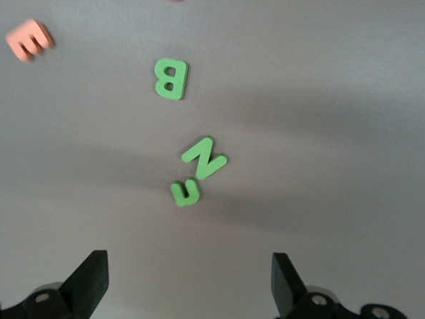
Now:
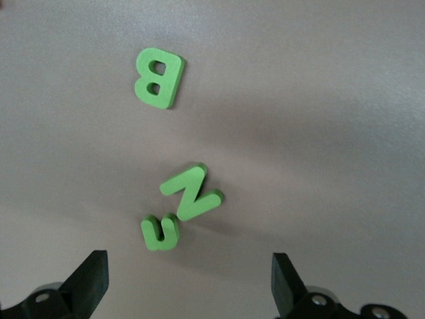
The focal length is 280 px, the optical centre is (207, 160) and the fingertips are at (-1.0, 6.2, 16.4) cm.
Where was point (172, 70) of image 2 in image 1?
[180, 72]
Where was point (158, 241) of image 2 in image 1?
[185, 198]
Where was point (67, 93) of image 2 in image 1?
[106, 99]
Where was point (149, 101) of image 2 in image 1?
[166, 96]
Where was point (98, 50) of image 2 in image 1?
[126, 65]
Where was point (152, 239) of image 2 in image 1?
[180, 197]
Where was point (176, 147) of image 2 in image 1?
[189, 127]
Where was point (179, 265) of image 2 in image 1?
[202, 215]
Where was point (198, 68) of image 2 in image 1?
[197, 67]
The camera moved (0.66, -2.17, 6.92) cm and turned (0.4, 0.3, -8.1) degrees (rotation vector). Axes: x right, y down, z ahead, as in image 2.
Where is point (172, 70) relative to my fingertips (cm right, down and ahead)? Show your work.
In image 1: (180, 72)
Lens distortion: small
With the camera's turn undone = (180, 72) rotated by (-0.4, -0.3, 8.1) degrees = (191, 71)
Disparity in x = 191 - 172 = 19 px
Pixels from centre = 191 - 207 = -16 px
Depth = (focal length * move right - pixels from centre * move ahead) / disparity = (280 * 0.66 - (-16) * 6.92) / 19 = (184.8 - (-110.72)) / 19 = 295.52 / 19 = 15.6 cm
Right of the camera = (x - centre x) * depth / focal length = (172 - 207) * 15.6 / 280 = -1.9 cm
Down from the camera = (y - centre y) * depth / focal length = (70 - 160) * 15.6 / 280 = -5.0 cm
From the fingertips = (right, down, depth) - fingertips = (-1.9, -5.0, 15.6) - (-1.0, 6.2, 16.4) = (-0.9, -11.2, -0.8) cm
If I closed now, would that point be between the fingertips? no
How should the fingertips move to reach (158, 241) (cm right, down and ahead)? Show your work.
In image 1: (185, 198)
Lens distortion: small
With the camera's turn undone = (185, 198) rotated by (-0.4, -0.3, 8.1) degrees = (178, 196)
Disparity in y = 196 - 241 = -45 px
Pixels from centre = 196 - 160 = 36 px
Depth = (focal length * move down - pixels from centre * move ahead) / disparity = (280 * (-2.17) - 36 * 6.92) / (-45) = (-607.6 - 249.12) / (-45) = -856.72 / (-45) = 19.0 cm
Right of the camera = (x - centre x) * depth / focal length = (158 - 207) * 19.0 / 280 = -3.3 cm
Down from the camera = (y - centre y) * depth / focal length = (241 - 160) * 19.0 / 280 = 5.5 cm
From the fingertips = (right, down, depth) - fingertips = (-3.3, 5.5, 19.0) - (-1.0, 6.2, 16.4) = (-2.3, -0.7, 2.6) cm
If I closed now, would that point be between the fingertips? no
